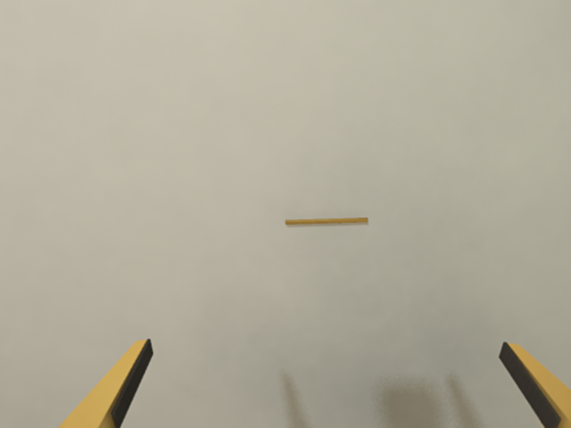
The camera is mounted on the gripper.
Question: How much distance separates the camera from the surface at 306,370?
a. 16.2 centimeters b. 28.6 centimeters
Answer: b. 28.6 centimeters

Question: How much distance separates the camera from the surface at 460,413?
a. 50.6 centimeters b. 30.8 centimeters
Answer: b. 30.8 centimeters

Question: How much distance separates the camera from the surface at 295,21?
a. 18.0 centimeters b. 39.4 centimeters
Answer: a. 18.0 centimeters

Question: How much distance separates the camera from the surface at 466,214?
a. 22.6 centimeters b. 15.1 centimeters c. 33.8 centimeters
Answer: a. 22.6 centimeters

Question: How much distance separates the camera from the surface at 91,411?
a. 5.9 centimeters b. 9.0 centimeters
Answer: b. 9.0 centimeters

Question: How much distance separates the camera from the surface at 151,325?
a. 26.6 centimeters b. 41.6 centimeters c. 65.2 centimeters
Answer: a. 26.6 centimeters

